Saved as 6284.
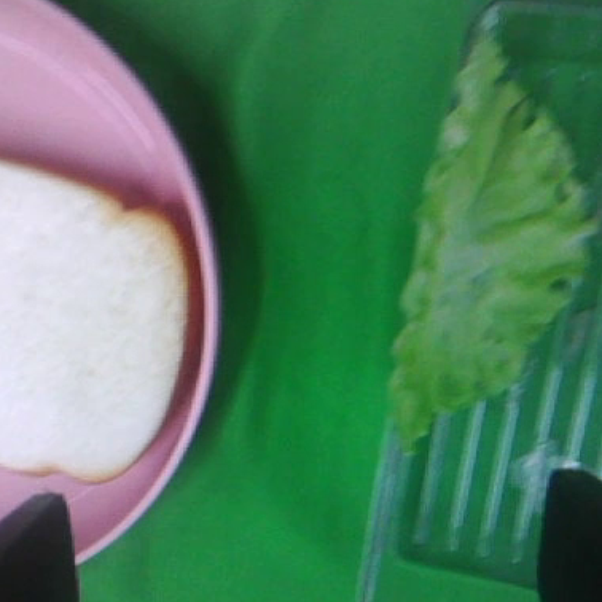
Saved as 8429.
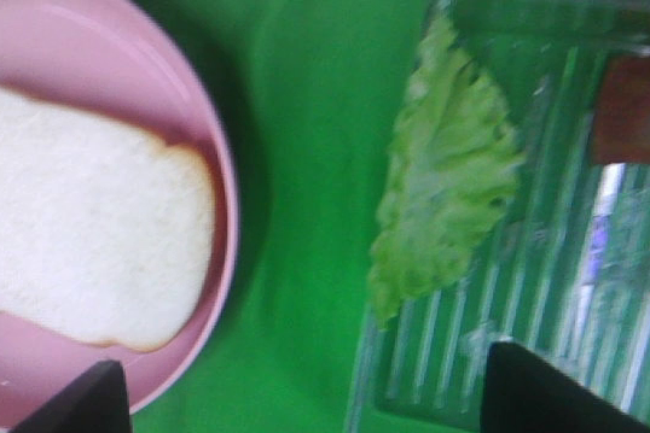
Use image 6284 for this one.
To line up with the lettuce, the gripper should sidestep right.
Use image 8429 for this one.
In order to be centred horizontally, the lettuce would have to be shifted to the left.
